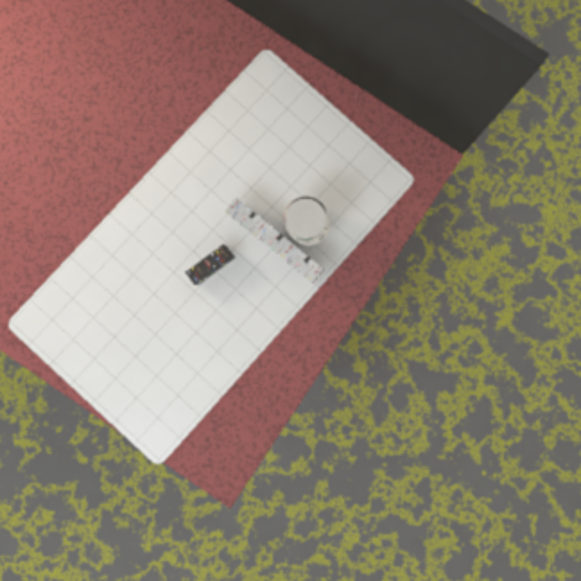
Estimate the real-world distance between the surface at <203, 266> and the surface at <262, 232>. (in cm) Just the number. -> 12.3
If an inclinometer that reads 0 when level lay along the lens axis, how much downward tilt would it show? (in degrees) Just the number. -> 85
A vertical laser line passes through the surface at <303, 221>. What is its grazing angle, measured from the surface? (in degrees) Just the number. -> 90
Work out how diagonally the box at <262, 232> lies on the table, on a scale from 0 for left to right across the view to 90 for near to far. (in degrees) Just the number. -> 39
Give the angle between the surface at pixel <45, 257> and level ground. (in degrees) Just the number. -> 0
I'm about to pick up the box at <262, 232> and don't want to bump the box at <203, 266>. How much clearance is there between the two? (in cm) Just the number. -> 4.6
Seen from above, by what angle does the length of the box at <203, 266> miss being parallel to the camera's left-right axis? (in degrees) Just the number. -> 37
